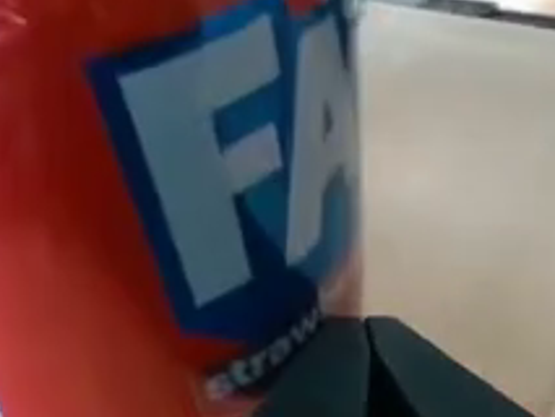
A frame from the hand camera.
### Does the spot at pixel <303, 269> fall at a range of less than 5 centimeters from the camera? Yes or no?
No.

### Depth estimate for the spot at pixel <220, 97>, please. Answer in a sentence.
In this image, the depth of the spot at pixel <220, 97> is roughly 8.8 centimeters.

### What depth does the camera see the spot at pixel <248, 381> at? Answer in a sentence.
Relative to the camera, the spot at pixel <248, 381> sits at a depth of 10.6 centimeters.

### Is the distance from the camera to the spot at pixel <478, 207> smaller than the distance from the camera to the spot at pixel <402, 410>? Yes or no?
No.

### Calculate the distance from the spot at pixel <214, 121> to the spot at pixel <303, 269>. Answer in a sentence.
Measured in 3D, the distance from the spot at pixel <214, 121> to the spot at pixel <303, 269> is 2.5 centimeters.

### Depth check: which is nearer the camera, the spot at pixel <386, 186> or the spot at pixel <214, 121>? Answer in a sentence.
The nearer to the camera, of the spot at pixel <386, 186> and the spot at pixel <214, 121>, is the spot at pixel <214, 121>.

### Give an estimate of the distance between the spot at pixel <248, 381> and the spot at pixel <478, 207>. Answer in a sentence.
The distance from the spot at pixel <248, 381> to the spot at pixel <478, 207> is 13.7 centimeters.

